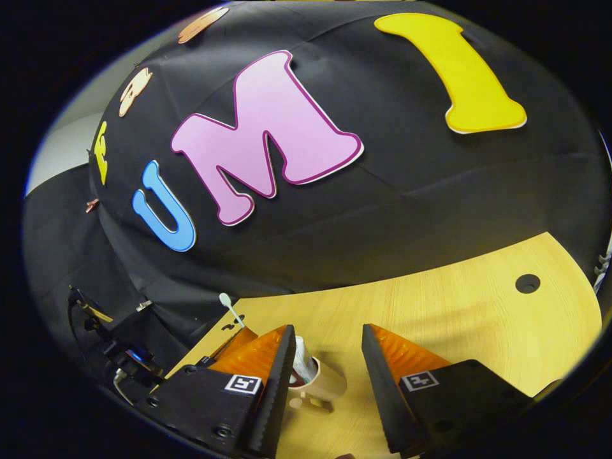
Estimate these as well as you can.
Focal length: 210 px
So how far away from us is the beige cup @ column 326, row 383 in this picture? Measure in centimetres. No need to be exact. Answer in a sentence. The z-distance from the camera to the beige cup @ column 326, row 383 is 21 cm.
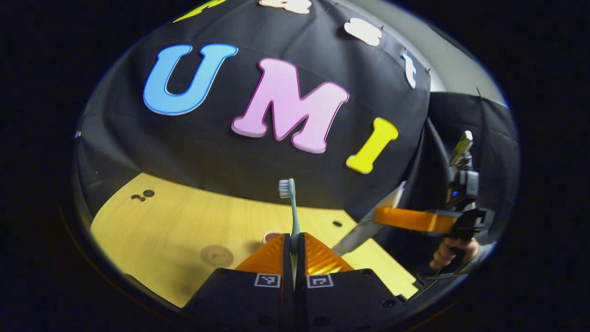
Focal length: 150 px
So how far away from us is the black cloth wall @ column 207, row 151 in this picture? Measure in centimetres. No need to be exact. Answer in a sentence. The z-distance from the camera to the black cloth wall @ column 207, row 151 is 46 cm.
